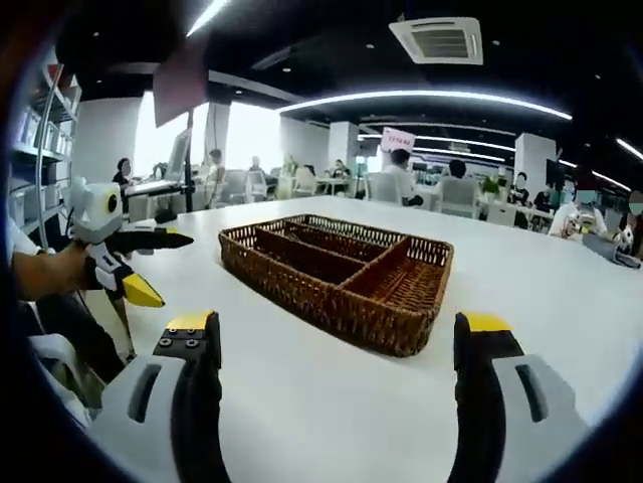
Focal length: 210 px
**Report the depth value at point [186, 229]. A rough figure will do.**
49 centimetres.

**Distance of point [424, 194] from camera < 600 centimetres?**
Yes.

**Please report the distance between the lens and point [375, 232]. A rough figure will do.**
43 centimetres.

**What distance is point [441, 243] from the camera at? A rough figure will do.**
35 centimetres.

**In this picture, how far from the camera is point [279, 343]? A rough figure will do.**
18 centimetres.

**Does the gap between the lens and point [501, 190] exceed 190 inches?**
No.

